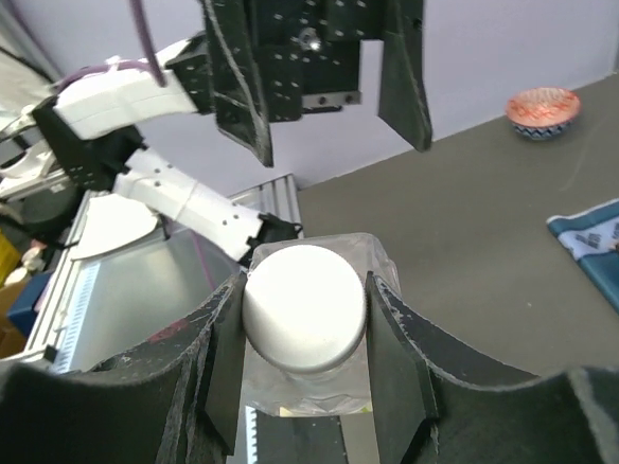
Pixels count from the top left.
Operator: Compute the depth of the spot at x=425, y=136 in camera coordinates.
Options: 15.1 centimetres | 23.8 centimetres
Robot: 23.8 centimetres
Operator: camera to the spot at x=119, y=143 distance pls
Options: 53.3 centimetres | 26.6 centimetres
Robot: 53.3 centimetres
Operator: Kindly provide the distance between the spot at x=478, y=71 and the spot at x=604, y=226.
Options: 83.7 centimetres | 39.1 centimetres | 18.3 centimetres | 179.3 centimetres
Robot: 39.1 centimetres
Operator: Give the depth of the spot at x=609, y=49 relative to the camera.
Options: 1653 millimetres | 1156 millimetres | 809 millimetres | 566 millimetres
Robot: 809 millimetres
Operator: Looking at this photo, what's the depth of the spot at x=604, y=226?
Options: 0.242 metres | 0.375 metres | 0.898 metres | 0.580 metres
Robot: 0.580 metres
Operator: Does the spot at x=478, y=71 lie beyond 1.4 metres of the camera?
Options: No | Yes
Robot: No
